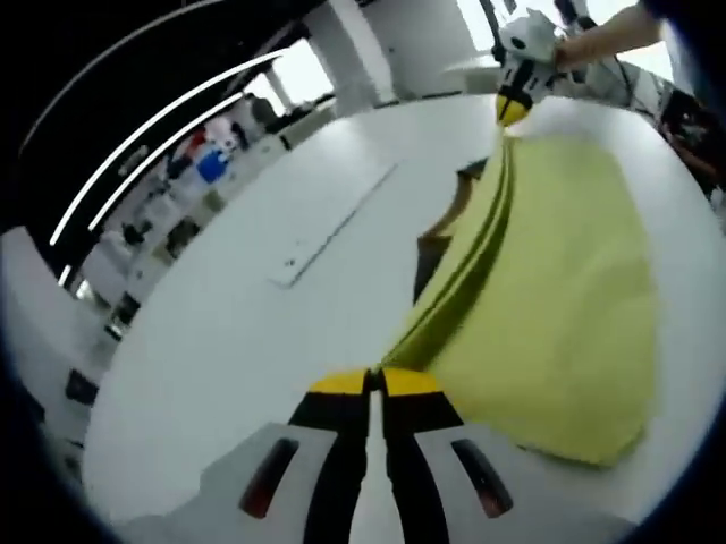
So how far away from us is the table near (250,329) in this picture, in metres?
0.24 m
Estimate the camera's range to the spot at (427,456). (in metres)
0.05 m
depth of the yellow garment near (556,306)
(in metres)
0.12 m
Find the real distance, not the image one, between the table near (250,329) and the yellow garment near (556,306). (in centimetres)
29 cm
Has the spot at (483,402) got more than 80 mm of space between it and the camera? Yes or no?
yes
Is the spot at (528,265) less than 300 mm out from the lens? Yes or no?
yes
